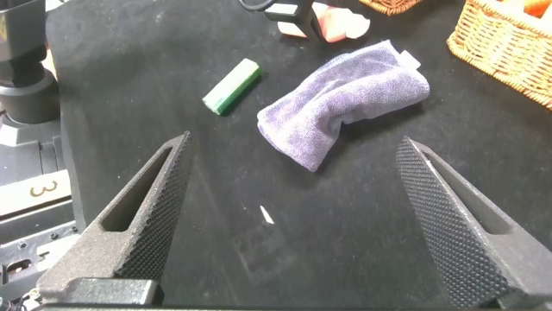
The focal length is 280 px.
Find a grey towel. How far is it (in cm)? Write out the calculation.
Pixel: (366, 85)
Edge pixels: (275, 146), (404, 62)
Size in the image = √((404 − 275)² + (146 − 62)²) = 154 px
True size ≈ 16.3 cm
Depth = focal length × true size ÷ size in the image = 280 × 16.3 ÷ 154 = 29.6 cm
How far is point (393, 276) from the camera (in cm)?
23.0
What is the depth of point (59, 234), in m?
0.395
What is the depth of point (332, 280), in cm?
24.0
